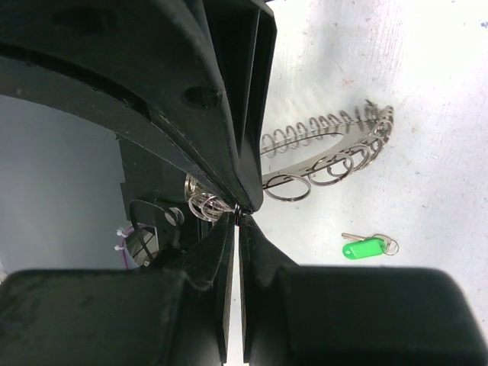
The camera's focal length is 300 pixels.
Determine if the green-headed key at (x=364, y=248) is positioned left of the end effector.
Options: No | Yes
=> No
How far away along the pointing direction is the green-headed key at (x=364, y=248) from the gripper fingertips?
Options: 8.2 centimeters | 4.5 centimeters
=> 8.2 centimeters
